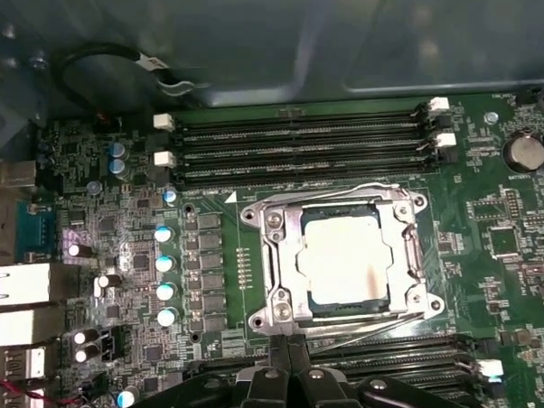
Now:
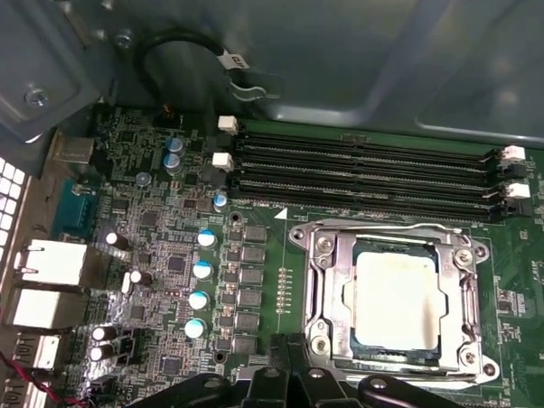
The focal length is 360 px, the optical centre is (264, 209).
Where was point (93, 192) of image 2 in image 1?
[49, 208]
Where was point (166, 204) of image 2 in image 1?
[121, 207]
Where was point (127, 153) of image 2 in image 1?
[74, 164]
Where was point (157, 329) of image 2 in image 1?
[134, 323]
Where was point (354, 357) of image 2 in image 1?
[314, 316]
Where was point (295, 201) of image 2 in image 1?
[242, 184]
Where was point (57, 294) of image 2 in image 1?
[31, 312]
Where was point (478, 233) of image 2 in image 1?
[416, 184]
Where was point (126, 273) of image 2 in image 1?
[96, 279]
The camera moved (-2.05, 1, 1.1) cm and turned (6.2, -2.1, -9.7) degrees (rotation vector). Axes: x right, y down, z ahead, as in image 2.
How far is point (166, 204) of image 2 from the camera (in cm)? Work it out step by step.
Match in image 1: (121, 207)
Lens distortion: small
Without the rotation = (121, 207) rotated by (-6.2, 2.1, 9.7) degrees = (135, 223)
Disparity in x = 135 - 166 = -31 px
Pixels from centre = 135 - 264 = -129 px
Depth = (focal length × move right - pixels from centre × move ahead) / disparity = (360 × (-2.05) - (-129) × 1.1) / (-31) = (-738 - (-141.9)) / (-31) = -596.1 / (-31) = 19.2 cm
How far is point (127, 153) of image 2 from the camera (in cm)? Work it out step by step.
Match in image 1: (74, 164)
Lens distortion: small
Without the rotation = (74, 164) rotated by (-6.2, 2.1, 9.7) degrees = (99, 174)
Disparity in x = 99 - 127 = -28 px
Pixels from centre = 99 - 264 = -165 px
Depth = (focal length × move right - pixels from centre × move ahead) / disparity = (360 × (-2.05) - (-165) × 1.1) / (-28) = (-738 - (-181.5)) / (-28) = -556.5 / (-28) = 19.9 cm
